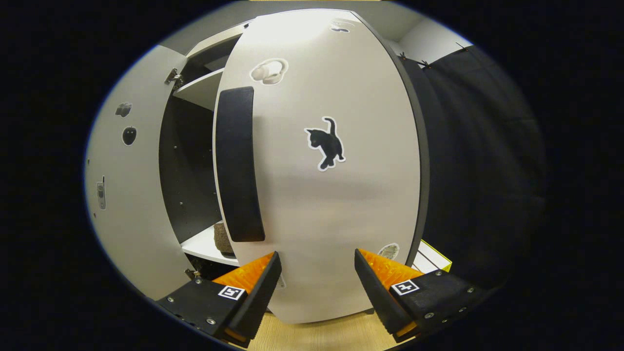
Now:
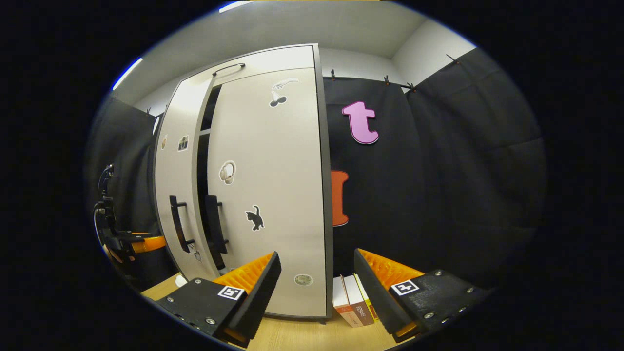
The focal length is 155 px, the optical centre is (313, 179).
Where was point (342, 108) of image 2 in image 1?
hidden
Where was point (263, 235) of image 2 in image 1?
[342, 177]
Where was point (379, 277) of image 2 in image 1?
on the gripper
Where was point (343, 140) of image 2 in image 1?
hidden
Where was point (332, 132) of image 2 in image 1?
hidden
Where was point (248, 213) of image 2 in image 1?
[312, 132]
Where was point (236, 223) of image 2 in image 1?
[279, 156]
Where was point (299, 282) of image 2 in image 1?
hidden
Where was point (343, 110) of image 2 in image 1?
hidden
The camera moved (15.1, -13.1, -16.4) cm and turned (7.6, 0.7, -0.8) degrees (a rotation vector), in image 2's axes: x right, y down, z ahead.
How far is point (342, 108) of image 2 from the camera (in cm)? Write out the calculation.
Same point in image 1: hidden, so can't triangulate
Estimated depth ≈ 90.9 cm
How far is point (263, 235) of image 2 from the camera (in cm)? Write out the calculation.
Same point in image 1: (342, 177)
Lens distortion: too large to triangulate
Estimated depth ≈ 33.7 cm
